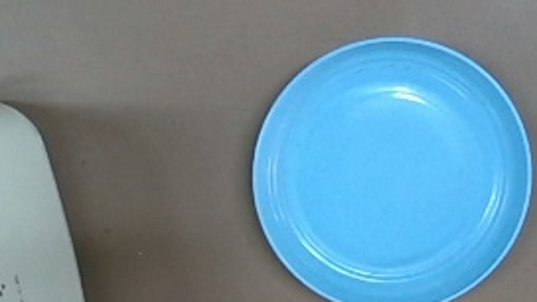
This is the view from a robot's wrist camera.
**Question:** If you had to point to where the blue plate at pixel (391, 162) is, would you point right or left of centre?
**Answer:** right

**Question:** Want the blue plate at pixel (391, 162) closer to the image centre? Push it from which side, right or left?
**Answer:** right

